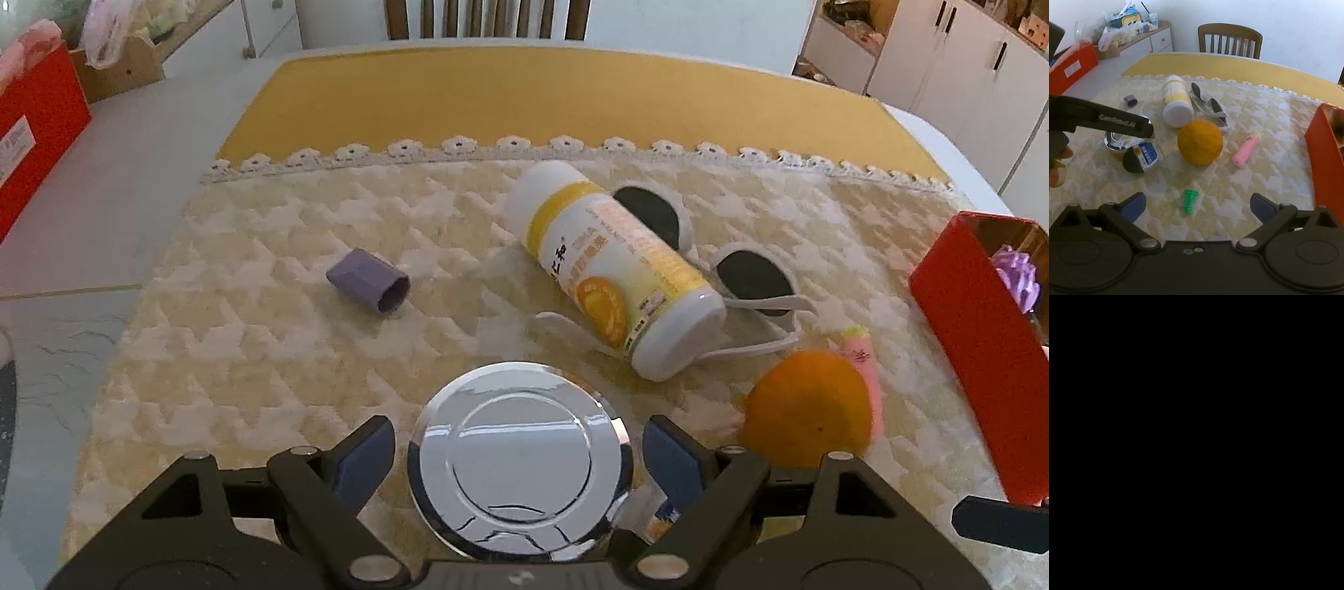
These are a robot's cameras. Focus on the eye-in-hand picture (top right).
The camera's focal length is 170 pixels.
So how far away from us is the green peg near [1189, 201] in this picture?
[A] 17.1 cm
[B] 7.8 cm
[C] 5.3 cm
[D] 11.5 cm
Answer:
[A]
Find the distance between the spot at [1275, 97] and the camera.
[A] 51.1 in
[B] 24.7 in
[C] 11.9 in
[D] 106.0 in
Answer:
[C]
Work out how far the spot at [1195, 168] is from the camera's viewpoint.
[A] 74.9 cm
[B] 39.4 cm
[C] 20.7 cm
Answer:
[C]
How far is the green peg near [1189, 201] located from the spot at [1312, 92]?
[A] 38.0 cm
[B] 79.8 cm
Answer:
[A]
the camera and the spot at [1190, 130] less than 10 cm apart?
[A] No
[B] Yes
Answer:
[A]
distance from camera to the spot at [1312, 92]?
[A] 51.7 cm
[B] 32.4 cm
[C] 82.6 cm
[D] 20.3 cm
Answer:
[B]
